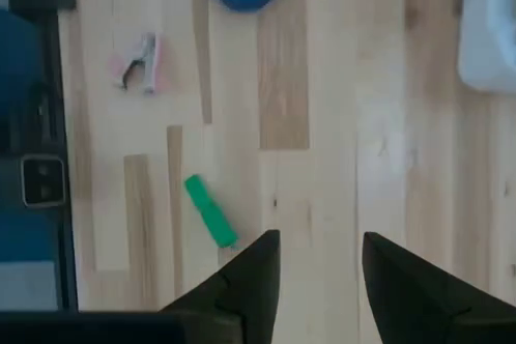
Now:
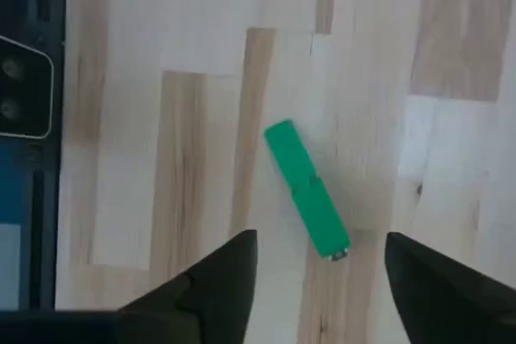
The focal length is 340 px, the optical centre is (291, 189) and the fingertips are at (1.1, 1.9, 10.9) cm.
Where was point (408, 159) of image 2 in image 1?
[266, 187]
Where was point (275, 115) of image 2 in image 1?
[188, 173]
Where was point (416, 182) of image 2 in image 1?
[272, 199]
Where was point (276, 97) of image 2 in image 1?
[187, 163]
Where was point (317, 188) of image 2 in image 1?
[214, 208]
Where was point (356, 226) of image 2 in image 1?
[242, 228]
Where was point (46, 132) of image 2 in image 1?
[63, 199]
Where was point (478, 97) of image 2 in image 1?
[298, 147]
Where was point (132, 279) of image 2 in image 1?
[120, 276]
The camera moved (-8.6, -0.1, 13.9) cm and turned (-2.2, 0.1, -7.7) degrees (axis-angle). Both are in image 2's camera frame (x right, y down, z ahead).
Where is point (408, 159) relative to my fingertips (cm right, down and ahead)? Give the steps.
In image 1: (266, 187)
Lens distortion: small
With the camera's turn undone = (266, 187) rotated by (2.2, -0.1, 7.7) degrees = (267, 171)
Parallax in x = 267 - 408 = -141 px
Pixels from centre = 267 - 291 = -24 px
Depth = (focal length · move right - pixels from centre · move ahead) / parallax = (340 · (-8.6) - (-24) · 13.9) / (-141) = (-2924 - (-333.6)) / (-141) = -2590.4 / (-141) = 18.4 cm
Right of the camera = (x - centre x) · depth / focal length = (408 - 291) · 18.4 / 340 = 6.3 cm
Down from the camera = (y - centre y) · depth / focal length = (159 - 189) · 18.4 / 340 = -1.6 cm
From the fingertips = (right, down, depth) - fingertips = (6.3, -1.6, 18.4) - (1.1, 1.9, 10.9) = (5.2, -3.5, 7.5) cm
Between the fingers? no
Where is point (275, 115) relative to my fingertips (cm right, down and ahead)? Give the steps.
In image 1: (188, 173)
Lens distortion: small
With the camera's turn undone = (188, 173) rotated by (2.2, -0.1, 7.7) degrees = (191, 146)
Parallax in x = 191 - 275 = -84 px
Pixels from centre = 191 - 291 = -100 px
Depth = (focal length · move right - pixels from centre · move ahead) / parallax = (340 · (-8.6) - (-100) · 13.9) / (-84) = (-2924 - (-1390)) / (-84) = -1534 / (-84) = 18.3 cm
Right of the camera = (x - centre x) · depth / focal length = (275 - 291) · 18.3 / 340 = -0.9 cm
Down from the camera = (y - centre y) · depth / focal length = (115 - 189) · 18.3 / 340 = -4.0 cm
From the fingertips = (right, down, depth) - fingertips = (-0.9, -4.0, 18.3) - (1.1, 1.9, 10.9) = (-2.0, -5.9, 7.4) cm
Between the fingers? no
